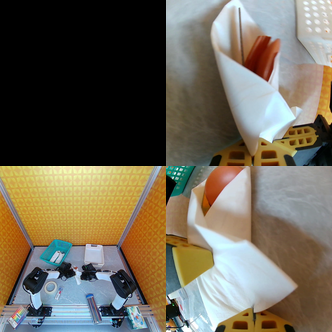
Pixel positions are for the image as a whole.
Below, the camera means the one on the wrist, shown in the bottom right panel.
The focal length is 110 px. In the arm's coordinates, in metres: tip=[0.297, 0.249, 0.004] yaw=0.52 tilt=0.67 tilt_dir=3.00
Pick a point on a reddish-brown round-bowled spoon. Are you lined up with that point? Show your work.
Reddish-brown round-bowled spoon: pixel (220, 183)
Spot straight below the gripper: (256, 307)
Offset right in the picture ≈ -0.020 m
Offset up in the picture ≈ 0.110 m
Picture right, in the arm's axes = (cos(yaw), sin(yaw)) = (cos(0.52), sin(0.52)) = (0.868, 0.497)
Picture up, in the arm's axes = (-sin(yaw), cos(yaw)) = (-0.497, 0.868)
Move = offset right · picture right + offset up · picture up = -0.020 · (0.868, 0.497) + 0.110 · (-0.497, 0.868) = (-0.072, 0.086) m
New position = tip + move = (0.297, 0.249) + (-0.072, 0.086) = (0.225, 0.335) m
Distance to move = √((-0.072)² + 0.086²) = 0.112 m
Lined up (within 0.02 m)? 0.112 ≥ 0.02, so no
